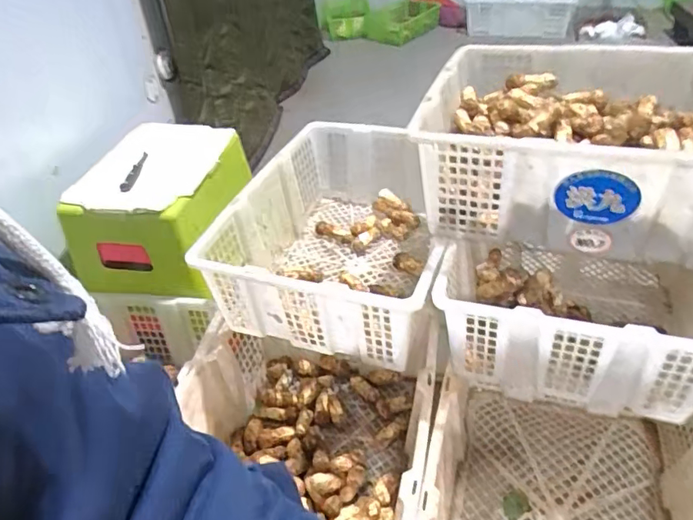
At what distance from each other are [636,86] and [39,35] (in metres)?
1.23

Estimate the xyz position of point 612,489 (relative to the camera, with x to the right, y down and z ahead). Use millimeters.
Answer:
(386, 333, 762)

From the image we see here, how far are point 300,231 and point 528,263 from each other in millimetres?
437

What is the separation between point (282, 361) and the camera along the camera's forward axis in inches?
39.24

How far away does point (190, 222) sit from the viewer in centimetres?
89.0

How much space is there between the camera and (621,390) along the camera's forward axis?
2.164 ft

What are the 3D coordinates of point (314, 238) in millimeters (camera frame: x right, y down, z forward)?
(-62, -43, 1035)

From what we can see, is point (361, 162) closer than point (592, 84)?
No

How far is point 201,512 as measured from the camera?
0.823 ft

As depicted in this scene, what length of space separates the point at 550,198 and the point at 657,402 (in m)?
0.28

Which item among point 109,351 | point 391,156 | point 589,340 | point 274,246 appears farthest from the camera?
point 391,156

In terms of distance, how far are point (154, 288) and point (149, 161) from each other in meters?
0.27

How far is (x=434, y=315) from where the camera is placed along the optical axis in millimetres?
859

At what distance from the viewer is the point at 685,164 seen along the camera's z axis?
555 millimetres

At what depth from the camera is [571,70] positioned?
83.3 centimetres

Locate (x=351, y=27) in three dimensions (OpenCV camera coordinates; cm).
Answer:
(2.7, -117.1, 264.3)

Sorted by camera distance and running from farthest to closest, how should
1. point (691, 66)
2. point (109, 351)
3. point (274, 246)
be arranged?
point (274, 246) → point (691, 66) → point (109, 351)

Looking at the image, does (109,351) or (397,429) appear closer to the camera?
(109,351)

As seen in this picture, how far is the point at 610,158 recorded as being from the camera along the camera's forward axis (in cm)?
57.6

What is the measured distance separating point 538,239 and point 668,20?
199.4cm

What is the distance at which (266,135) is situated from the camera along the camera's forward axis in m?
1.82

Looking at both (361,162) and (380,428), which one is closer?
(380,428)

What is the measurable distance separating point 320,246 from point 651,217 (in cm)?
56.9
